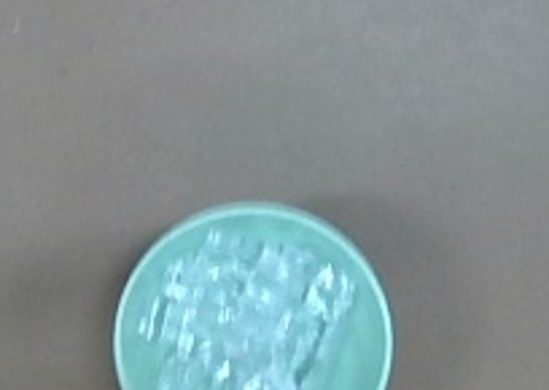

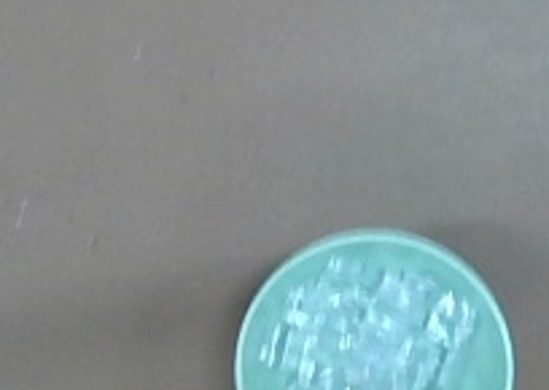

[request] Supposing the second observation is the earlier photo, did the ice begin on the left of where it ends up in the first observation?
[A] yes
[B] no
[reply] [B] no
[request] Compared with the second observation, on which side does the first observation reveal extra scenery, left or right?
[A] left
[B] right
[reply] [B] right
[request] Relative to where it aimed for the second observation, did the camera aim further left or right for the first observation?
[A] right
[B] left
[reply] [A] right
